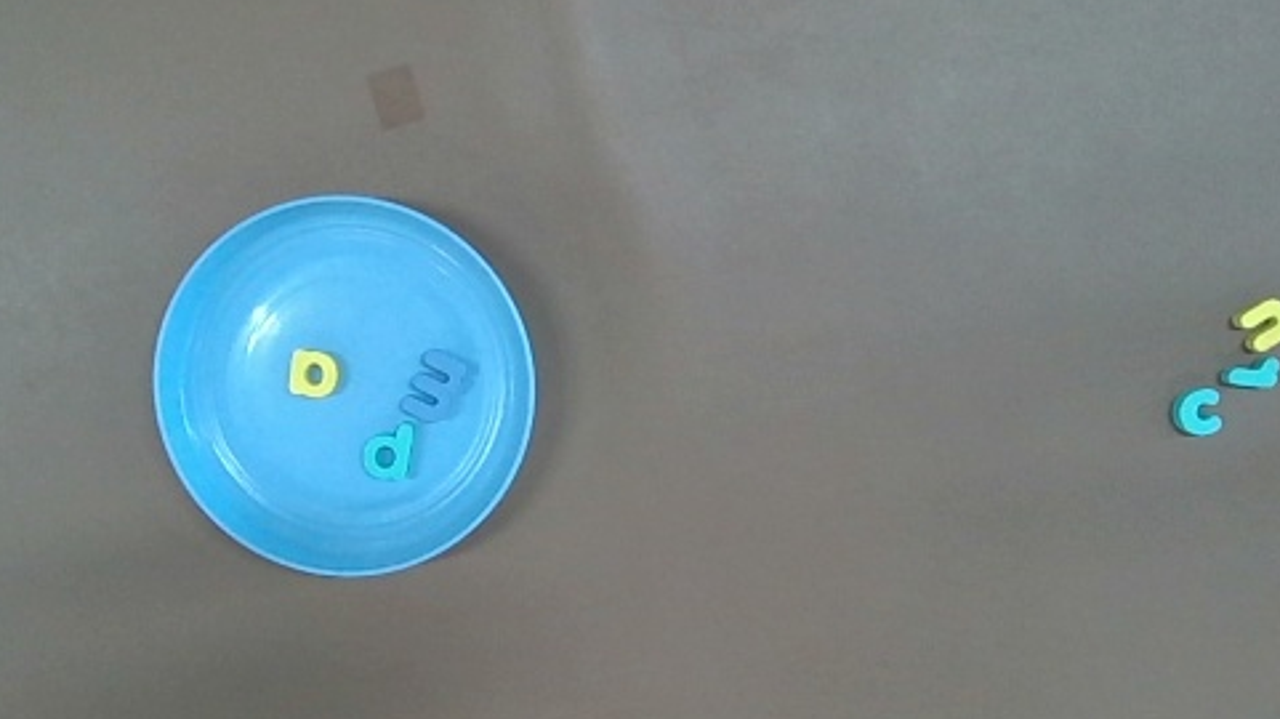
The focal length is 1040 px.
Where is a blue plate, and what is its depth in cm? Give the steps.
Location: (341, 347)
Edges: (155, 386), (533, 386)
Apparent size = 533 - 155 = 378 px
Real size ≈ 19.6 cm
Distance from the camera = focal length · real size / apparent size = 1040 · 19.6 / 378 = 53.9 cm
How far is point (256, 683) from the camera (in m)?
0.579
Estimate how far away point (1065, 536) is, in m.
0.562
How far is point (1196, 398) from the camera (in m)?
0.547
